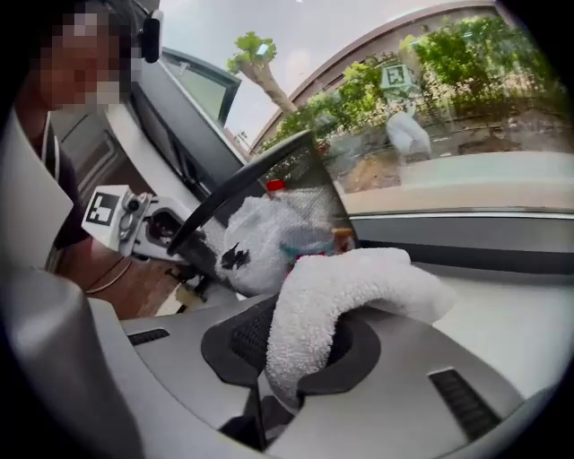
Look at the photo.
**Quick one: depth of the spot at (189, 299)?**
approx. 1570 millimeters

